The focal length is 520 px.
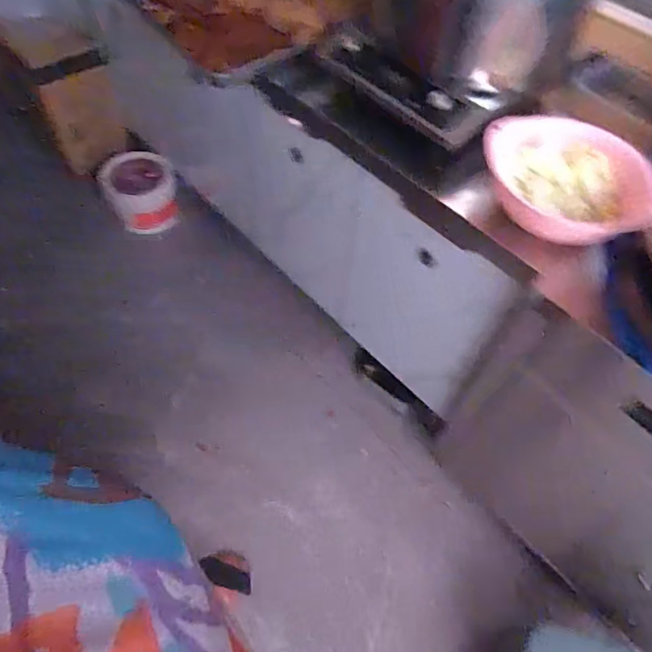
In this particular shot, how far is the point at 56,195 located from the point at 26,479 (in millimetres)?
1857

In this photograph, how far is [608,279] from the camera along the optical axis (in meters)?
0.838

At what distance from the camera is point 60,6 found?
1.540 metres

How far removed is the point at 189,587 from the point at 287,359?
52.37 inches

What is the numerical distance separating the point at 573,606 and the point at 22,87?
7.530 feet

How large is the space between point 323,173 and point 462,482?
930 millimetres

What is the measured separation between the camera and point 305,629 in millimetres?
1366

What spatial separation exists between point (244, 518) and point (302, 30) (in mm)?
1244

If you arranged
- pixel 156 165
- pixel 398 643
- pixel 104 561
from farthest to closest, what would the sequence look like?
pixel 156 165 → pixel 398 643 → pixel 104 561

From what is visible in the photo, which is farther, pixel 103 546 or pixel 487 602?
pixel 487 602

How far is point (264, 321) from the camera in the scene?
1.679 m

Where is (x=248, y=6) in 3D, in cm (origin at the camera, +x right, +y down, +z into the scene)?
(-18.2, -75.5, 121.7)

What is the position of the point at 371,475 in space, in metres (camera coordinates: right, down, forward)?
(0.133, 0.436, 1.502)

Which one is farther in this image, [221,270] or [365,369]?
[221,270]

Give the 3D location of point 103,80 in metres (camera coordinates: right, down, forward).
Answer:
(-0.707, -0.782, 1.641)

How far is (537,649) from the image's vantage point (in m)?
1.257

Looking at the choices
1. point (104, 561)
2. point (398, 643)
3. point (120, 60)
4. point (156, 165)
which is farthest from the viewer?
point (156, 165)

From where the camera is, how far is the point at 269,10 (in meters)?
1.180

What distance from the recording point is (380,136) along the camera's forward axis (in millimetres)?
1071

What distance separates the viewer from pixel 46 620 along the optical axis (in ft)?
0.743

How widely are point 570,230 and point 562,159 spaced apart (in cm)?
14.6

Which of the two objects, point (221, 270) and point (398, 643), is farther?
point (221, 270)

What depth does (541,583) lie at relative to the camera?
132.8cm
